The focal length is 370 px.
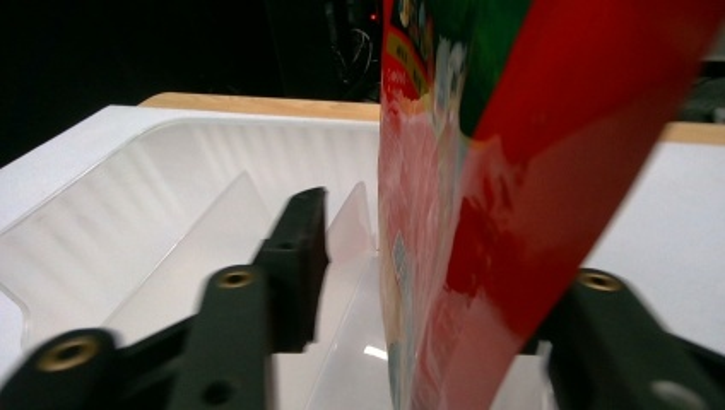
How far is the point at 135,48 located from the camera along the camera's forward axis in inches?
48.38

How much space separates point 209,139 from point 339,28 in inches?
64.48

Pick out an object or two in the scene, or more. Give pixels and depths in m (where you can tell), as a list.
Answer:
- bin (129, 214): 0.229 m
- packet (513, 169)

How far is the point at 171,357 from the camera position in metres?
0.068

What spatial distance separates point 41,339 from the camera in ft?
0.611

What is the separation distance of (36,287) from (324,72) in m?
1.544

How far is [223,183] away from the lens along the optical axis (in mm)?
261

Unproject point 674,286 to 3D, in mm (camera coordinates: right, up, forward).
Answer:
(171, -45, 202)

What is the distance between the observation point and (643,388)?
0.153 feet

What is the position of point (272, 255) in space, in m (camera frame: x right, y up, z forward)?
(-0.019, -0.011, 0.077)

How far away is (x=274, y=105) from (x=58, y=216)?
0.301m

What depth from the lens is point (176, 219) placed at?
259 mm

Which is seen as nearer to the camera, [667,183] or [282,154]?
[282,154]

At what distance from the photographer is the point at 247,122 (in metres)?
0.221

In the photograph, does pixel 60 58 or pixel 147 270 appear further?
pixel 60 58

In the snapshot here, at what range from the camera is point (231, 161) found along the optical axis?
0.245m

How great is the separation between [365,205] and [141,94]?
1.376 m

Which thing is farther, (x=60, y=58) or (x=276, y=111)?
(x=60, y=58)
